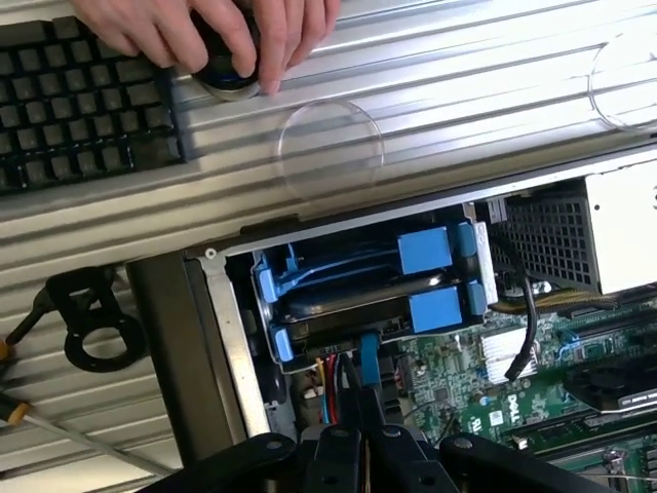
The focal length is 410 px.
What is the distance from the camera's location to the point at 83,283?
315 mm

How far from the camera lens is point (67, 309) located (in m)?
0.313

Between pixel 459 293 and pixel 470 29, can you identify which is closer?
pixel 459 293

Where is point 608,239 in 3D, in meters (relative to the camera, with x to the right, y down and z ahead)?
(0.145, -0.006, 0.207)

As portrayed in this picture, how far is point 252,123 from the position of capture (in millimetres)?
354

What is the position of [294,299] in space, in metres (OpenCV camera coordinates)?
(-0.019, 0.027, 0.229)

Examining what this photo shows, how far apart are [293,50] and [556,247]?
0.780ft

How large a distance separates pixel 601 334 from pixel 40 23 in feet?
1.735

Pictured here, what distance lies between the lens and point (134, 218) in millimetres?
352

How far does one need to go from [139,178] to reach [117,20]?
5.22 inches

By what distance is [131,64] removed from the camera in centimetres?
30.9

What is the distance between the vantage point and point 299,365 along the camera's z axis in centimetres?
21.0

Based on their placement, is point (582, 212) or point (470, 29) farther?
point (470, 29)

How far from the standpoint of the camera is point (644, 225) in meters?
0.208

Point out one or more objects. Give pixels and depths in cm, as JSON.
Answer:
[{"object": "black keyboard", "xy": [82, 103], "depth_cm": 30.7}, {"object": "disk", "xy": [354, 297], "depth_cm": 21.9}]

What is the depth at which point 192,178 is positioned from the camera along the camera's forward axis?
35.4cm

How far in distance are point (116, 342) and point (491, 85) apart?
1.352ft

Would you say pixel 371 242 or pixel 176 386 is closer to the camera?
pixel 176 386
